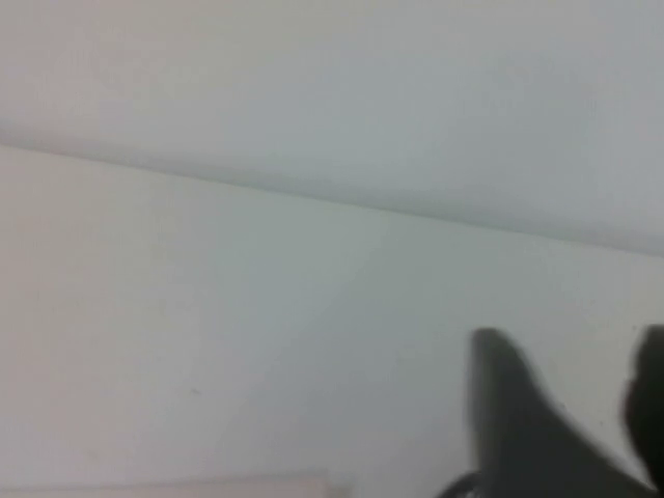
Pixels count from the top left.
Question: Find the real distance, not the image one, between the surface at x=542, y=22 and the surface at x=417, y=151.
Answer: About 5.4 in apart.

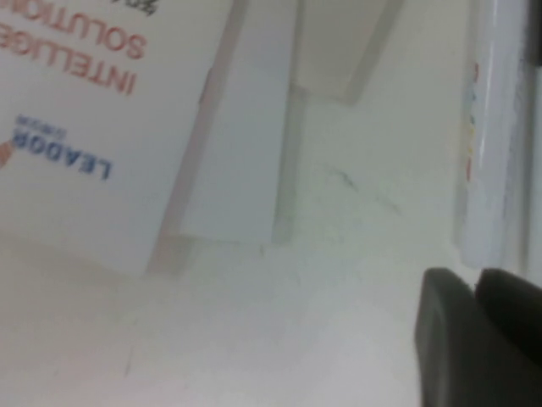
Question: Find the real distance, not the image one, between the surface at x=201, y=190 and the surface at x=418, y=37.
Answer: About 3.7 in apart.

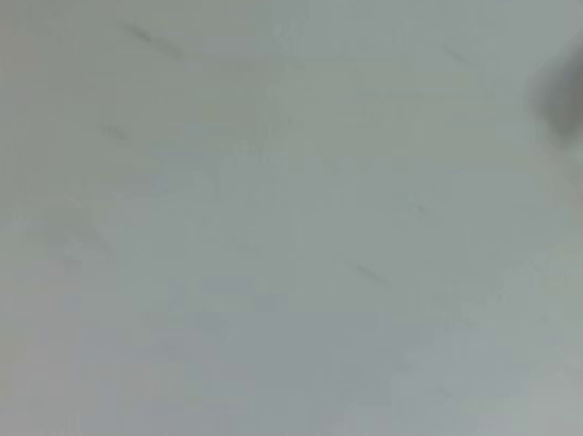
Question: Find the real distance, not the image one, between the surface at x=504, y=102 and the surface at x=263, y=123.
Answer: About 2.3 in apart.

